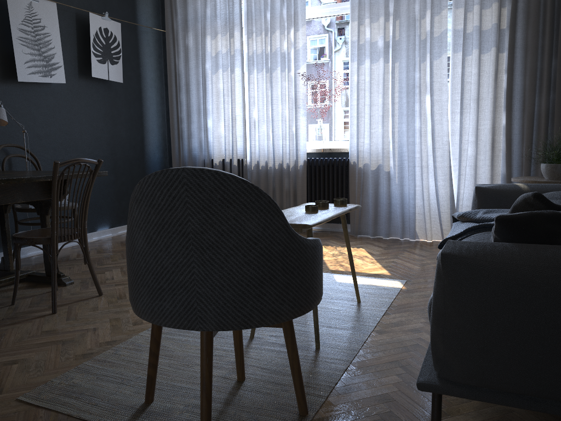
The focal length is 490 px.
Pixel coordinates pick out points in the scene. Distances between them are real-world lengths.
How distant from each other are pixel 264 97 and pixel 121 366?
11.5 feet

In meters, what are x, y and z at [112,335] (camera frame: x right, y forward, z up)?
(-0.78, 2.27, -0.55)

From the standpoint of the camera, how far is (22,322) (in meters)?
2.47

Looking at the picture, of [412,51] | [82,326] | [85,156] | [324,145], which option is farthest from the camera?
[324,145]

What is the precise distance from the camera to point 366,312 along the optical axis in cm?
250

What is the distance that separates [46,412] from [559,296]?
5.14 feet

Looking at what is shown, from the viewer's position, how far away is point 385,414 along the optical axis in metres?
1.56

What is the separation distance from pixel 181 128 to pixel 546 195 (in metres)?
4.35

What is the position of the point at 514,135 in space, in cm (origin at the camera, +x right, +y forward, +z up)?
(192, 399, 68)

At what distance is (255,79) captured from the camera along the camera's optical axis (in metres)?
4.90

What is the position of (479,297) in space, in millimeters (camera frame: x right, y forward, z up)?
(484, 1181, -192)

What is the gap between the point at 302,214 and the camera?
2.25m

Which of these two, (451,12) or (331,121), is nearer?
(451,12)

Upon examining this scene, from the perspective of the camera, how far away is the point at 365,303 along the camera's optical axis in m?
2.66

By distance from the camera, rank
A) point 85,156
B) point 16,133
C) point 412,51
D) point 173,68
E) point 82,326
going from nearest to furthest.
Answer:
point 82,326 < point 16,133 < point 412,51 < point 85,156 < point 173,68

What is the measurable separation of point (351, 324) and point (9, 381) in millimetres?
1464

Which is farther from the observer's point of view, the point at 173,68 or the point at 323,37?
the point at 173,68

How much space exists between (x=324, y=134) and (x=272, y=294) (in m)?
3.68

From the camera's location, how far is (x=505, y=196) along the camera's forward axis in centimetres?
302

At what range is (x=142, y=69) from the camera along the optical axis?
522 cm

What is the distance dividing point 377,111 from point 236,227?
11.3 feet

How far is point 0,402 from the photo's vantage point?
1.68 m

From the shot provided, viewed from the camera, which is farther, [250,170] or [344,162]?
[250,170]
